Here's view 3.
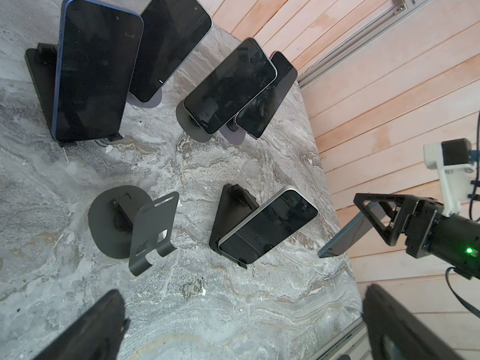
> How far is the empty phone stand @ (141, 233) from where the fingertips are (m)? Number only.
0.205
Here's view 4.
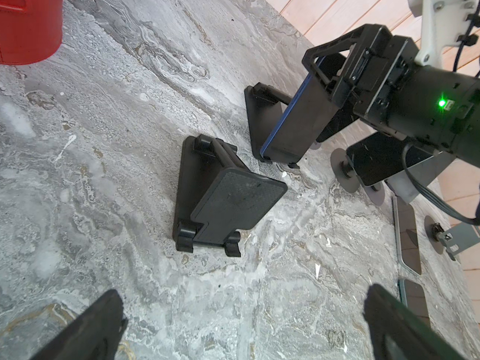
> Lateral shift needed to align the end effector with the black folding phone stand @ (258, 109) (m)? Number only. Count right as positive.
0.028
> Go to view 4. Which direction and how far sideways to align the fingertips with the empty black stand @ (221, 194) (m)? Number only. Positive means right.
-0.017
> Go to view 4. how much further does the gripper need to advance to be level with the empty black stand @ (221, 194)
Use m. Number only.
0.114
